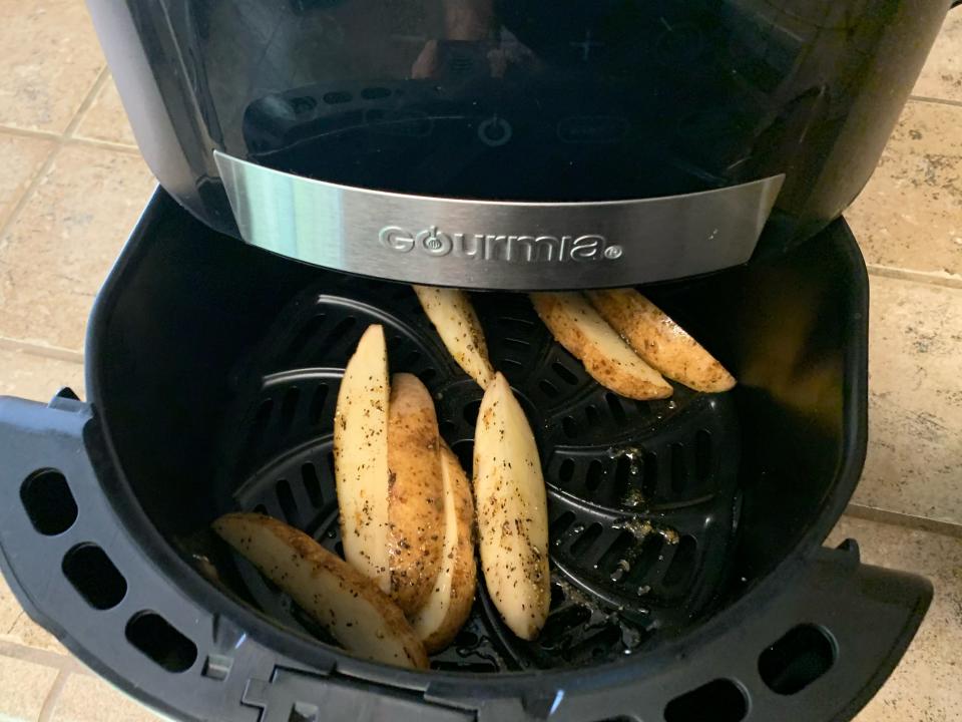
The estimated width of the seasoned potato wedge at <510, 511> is 2.4 cm.
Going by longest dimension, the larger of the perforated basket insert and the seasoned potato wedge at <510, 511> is the perforated basket insert.
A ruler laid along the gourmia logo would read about 7.1 cm.
